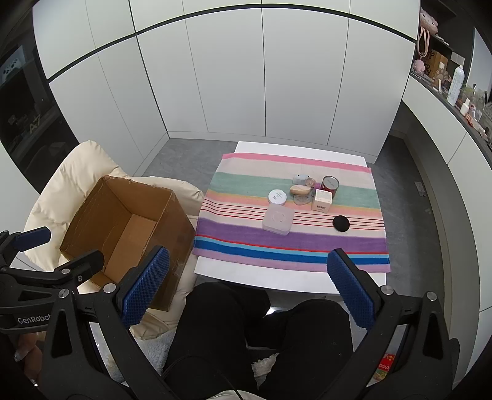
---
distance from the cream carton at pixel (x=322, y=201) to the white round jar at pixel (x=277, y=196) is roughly 5.5 in
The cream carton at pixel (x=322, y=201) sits 20.2 in from the camera.
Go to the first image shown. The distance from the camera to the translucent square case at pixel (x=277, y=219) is 20.2 in.
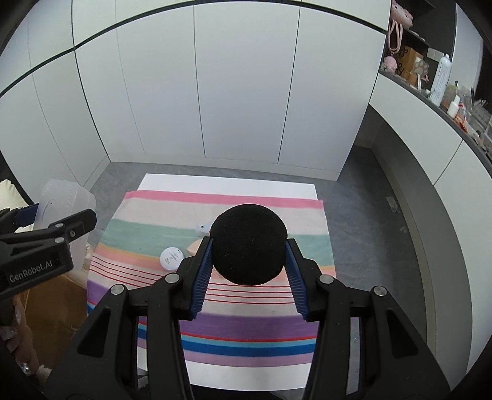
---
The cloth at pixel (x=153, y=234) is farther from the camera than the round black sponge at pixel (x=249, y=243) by 12.3 in.
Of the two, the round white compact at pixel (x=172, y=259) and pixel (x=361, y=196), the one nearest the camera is the round white compact at pixel (x=172, y=259).
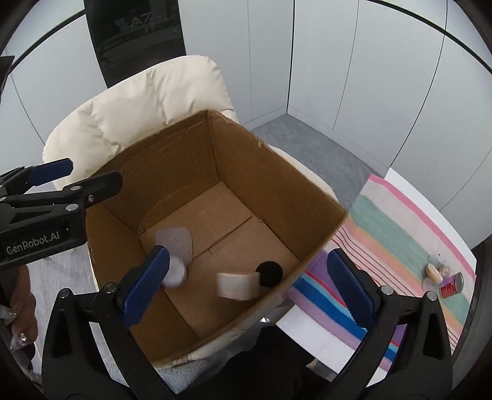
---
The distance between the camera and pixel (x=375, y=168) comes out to 40.7 in.
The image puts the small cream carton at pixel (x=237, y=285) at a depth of 11.7 in.
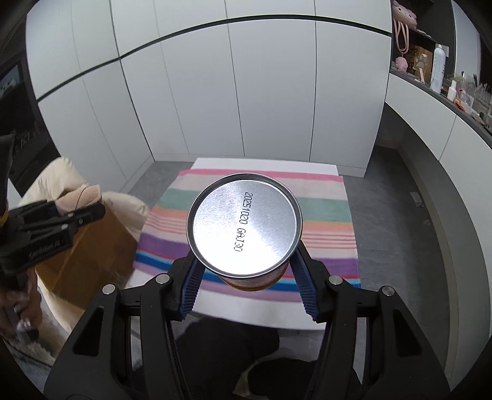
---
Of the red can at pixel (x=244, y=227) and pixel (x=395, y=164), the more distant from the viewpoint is pixel (x=395, y=164).
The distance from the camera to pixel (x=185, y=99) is 44.6 in.
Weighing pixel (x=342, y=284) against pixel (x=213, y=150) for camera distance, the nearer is pixel (x=342, y=284).
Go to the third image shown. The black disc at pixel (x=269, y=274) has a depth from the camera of 13.7 in.
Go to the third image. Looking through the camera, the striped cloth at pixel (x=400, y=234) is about 13.5 in away.
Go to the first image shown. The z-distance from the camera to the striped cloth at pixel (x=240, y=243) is 20.0 in.
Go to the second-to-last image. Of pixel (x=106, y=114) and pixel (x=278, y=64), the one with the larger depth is pixel (x=278, y=64).
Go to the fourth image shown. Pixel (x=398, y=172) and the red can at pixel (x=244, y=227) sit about 68.7 in from each other.
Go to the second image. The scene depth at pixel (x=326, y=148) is 41.2 in.
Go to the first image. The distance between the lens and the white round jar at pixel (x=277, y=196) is 22.7 in.
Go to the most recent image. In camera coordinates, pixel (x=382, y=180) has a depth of 46.3 in.
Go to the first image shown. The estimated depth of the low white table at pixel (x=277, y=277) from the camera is 17.5 in.
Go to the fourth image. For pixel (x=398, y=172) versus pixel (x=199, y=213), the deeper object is pixel (x=398, y=172).
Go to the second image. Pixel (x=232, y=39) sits 25.2 in from the camera.
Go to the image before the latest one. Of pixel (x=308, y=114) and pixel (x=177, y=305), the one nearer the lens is pixel (x=177, y=305).
